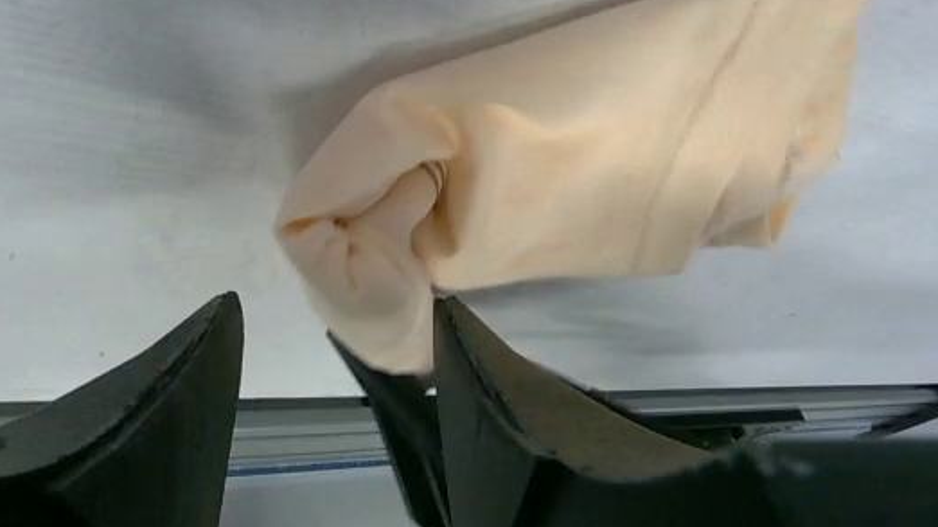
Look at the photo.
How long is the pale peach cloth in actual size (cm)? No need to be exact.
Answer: The span of the pale peach cloth along its longest direction is 15cm.
